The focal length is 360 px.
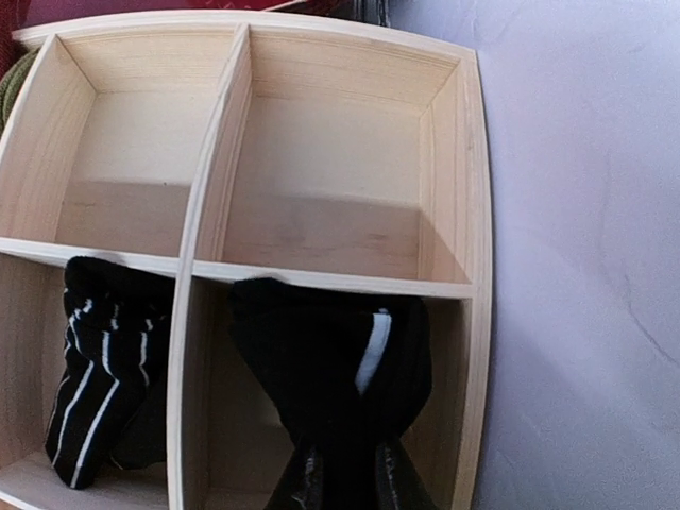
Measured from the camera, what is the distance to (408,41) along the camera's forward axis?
0.378ft

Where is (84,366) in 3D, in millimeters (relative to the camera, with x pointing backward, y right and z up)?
(-96, -88, -38)

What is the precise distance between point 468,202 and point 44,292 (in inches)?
6.75

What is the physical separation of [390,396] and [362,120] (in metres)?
0.118

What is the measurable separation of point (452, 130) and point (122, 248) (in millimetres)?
138

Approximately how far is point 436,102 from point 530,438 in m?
0.131

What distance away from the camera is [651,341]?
0.162 feet

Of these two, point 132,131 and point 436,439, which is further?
point 132,131

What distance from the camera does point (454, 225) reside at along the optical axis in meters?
0.120

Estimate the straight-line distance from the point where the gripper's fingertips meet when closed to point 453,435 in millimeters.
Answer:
33

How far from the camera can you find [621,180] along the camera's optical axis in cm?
6.0

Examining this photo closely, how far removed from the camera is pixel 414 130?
15.9 cm

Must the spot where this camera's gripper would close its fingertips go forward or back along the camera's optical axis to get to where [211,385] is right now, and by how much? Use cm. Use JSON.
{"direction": "forward", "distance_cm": 3.4}

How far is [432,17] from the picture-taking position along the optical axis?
0.162m

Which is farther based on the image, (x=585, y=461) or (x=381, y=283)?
(x=381, y=283)

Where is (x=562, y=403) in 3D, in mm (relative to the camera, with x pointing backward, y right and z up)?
(-70, 52, -36)

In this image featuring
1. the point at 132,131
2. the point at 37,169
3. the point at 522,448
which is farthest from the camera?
the point at 132,131

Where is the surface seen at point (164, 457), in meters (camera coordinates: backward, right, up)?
(-0.096, -0.060, -0.068)

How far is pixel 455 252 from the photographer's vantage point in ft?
0.386

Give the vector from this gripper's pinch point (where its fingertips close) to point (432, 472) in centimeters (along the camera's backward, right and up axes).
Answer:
(-1.4, 2.8, -2.1)

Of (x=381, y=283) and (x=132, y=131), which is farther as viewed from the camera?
(x=132, y=131)

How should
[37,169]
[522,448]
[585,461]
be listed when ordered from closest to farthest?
1. [585,461]
2. [522,448]
3. [37,169]

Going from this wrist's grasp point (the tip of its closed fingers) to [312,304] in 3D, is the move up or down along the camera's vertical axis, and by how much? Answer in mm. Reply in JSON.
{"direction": "up", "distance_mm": 41}

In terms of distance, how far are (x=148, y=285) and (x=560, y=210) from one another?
0.115 meters

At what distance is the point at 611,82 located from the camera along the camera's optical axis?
61 mm

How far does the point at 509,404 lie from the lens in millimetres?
90
